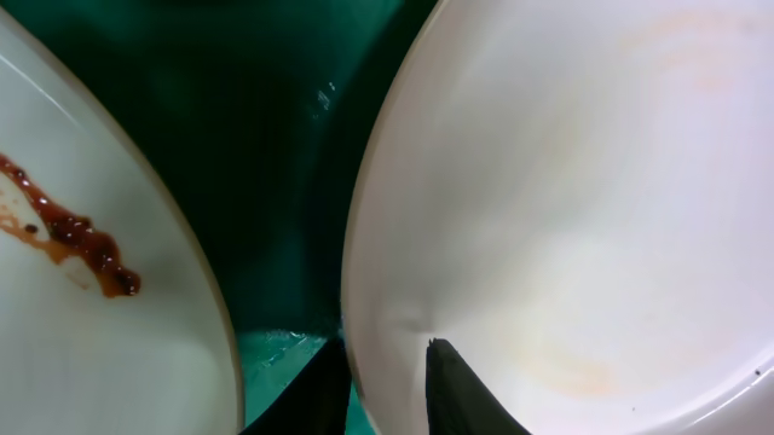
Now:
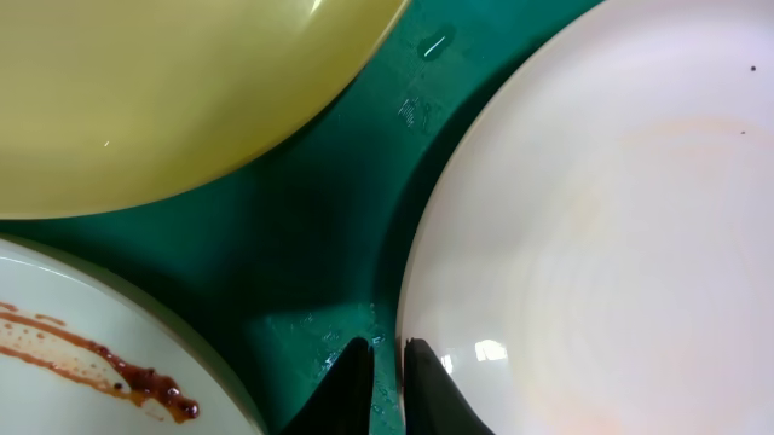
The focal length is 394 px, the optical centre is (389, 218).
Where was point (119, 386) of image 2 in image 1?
[32, 229]
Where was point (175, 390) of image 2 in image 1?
[112, 255]
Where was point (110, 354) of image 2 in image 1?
[28, 182]
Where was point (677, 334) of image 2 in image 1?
[666, 326]
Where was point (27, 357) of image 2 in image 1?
out of view
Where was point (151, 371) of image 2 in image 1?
[86, 221]
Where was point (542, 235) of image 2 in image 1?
[593, 186]
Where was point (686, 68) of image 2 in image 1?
out of view
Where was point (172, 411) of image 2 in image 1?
[102, 280]
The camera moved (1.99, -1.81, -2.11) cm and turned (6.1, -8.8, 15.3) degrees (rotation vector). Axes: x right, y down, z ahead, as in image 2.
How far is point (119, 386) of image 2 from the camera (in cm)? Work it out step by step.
Same point in image 1: (32, 229)
Lens distortion: small
Corrected for the turn = (32, 229) rotated by (-6.1, 8.8, -15.3) degrees = (142, 345)
Parallax in y = 345 - 386 = -41 px
Pixels from centre = 345 - 218 = 127 px
Depth = (focal length * move down - pixels from centre * move ahead) / parallax = (394 * (-1.81) - 127 * (-2.11)) / (-41) = (-713.14 - (-267.97)) / (-41) = -445.17 / (-41) = 10.9 cm
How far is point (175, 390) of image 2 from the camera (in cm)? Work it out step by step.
Same point in image 1: (112, 255)
Lens distortion: small
Corrected for the turn = (112, 255) rotated by (-6.1, 8.8, -15.3) degrees = (211, 353)
Parallax in y = 353 - 390 = -37 px
Pixels from centre = 353 - 218 = 135 px
Depth = (focal length * move down - pixels from centre * move ahead) / parallax = (394 * (-1.81) - 135 * (-2.11)) / (-37) = (-713.14 - (-284.85)) / (-37) = -428.29 / (-37) = 11.6 cm
